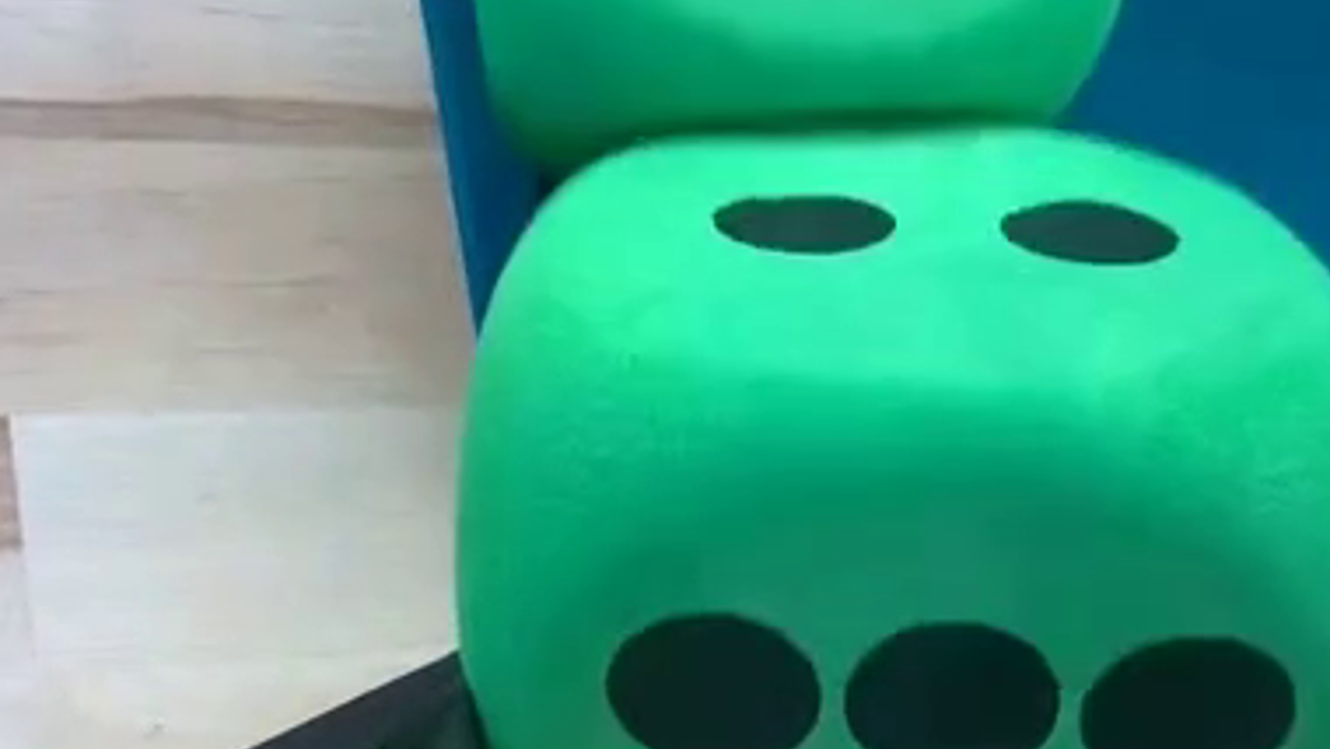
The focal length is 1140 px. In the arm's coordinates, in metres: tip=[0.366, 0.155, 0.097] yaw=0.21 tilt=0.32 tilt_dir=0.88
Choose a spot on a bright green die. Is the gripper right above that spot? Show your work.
Bright green die: at (936, 582)
Where the gripper would land: (926, 686)
Offset right in the picture ≈ -0.006 m
Offset up in the picture ≈ 0.016 m
Picture right, in the arm's axes = (cos(yaw), sin(yaw)) = (cos(0.21), sin(0.21)) = (0.978, 0.208)
Picture up, in the arm's axes = (-sin(yaw), cos(yaw)) = (-0.208, 0.978)
Move = offset right × picture right + offset up × picture up = -0.006 × (0.978, 0.208) + 0.016 × (-0.208, 0.978) = (-0.009, 0.014) m
Goal = tip + move = (0.366, 0.155) + (-0.009, 0.014) = (0.357, 0.169) m
Distance to move = √((-0.009)² + 0.014²) = 0.017 m
Lined up (within 0.02 m)? 0.017 < 0.02, so yes
